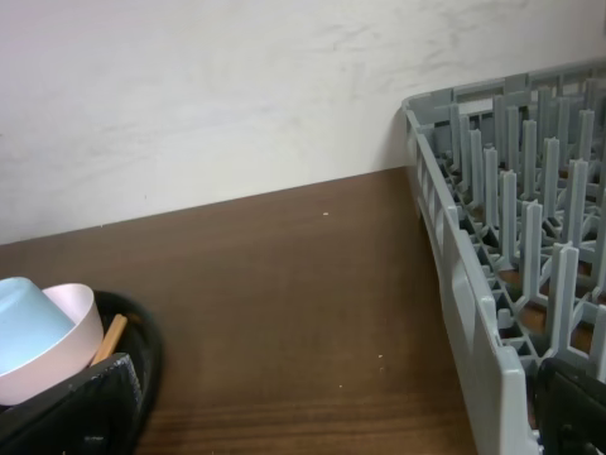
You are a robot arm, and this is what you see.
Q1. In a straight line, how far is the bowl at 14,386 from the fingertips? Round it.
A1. I estimate 34cm.

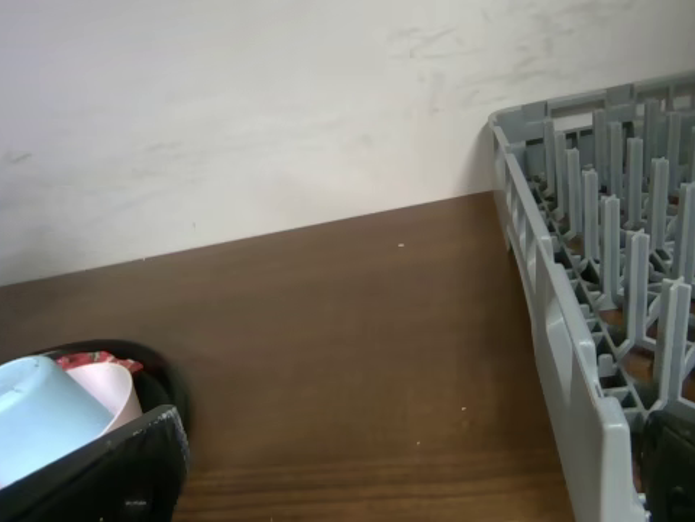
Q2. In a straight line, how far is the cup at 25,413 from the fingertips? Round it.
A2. I estimate 31cm.

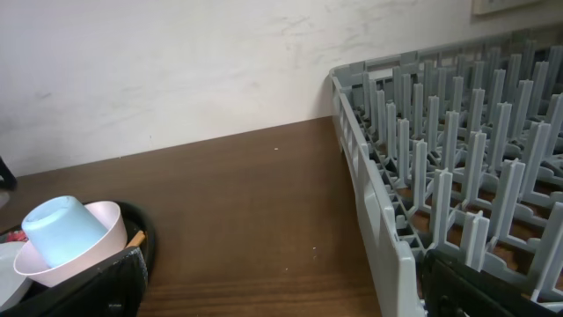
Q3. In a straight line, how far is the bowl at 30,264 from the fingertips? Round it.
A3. I estimate 38cm.

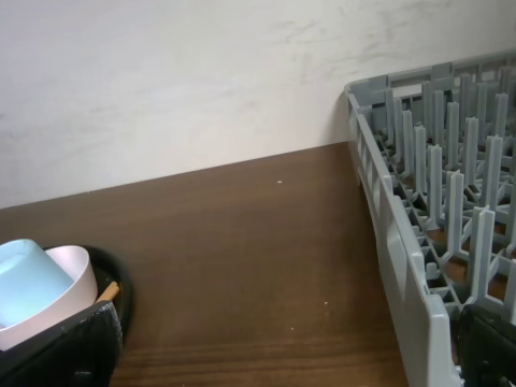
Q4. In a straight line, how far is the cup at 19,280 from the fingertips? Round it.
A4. I estimate 34cm.

